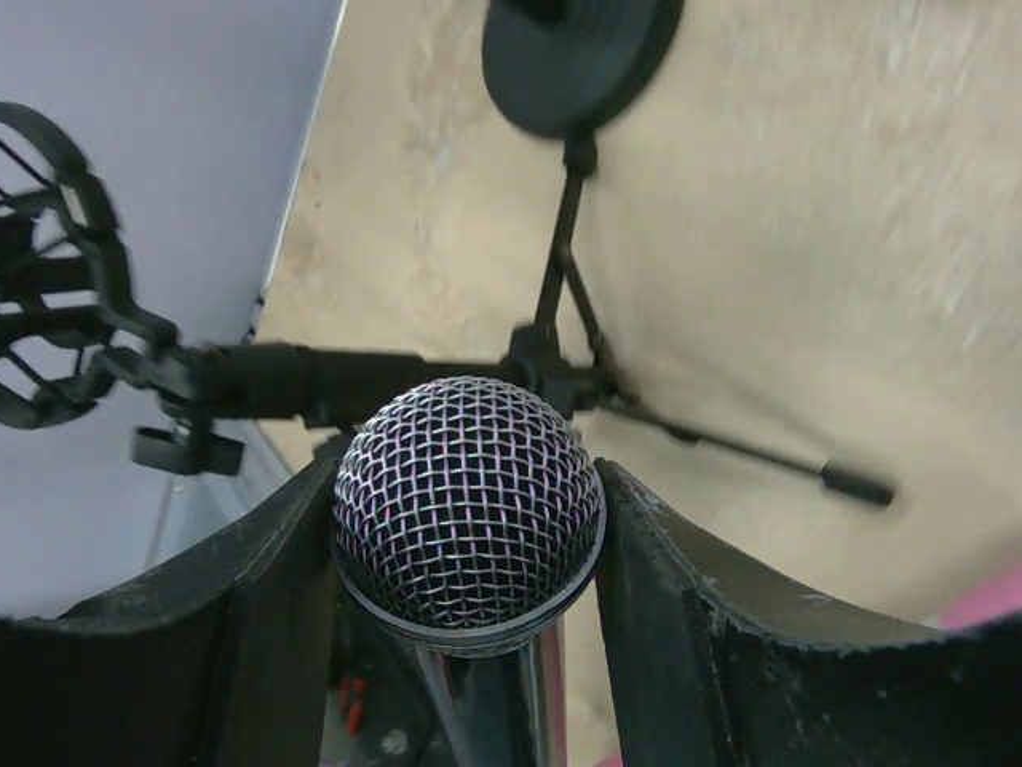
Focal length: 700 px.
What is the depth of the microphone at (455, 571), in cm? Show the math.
Actual size ≈ 4.4 cm
Edges: (336, 566), (590, 577)
Size in pixels = √((590 − 336)² + (577 − 566)²) = 254 px
Distance from the camera = focal length × actual size / size in pixels = 700 × 4.4 / 254 = 12.1 cm
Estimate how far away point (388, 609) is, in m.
0.117
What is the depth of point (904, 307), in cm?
22.8
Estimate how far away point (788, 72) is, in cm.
25.5
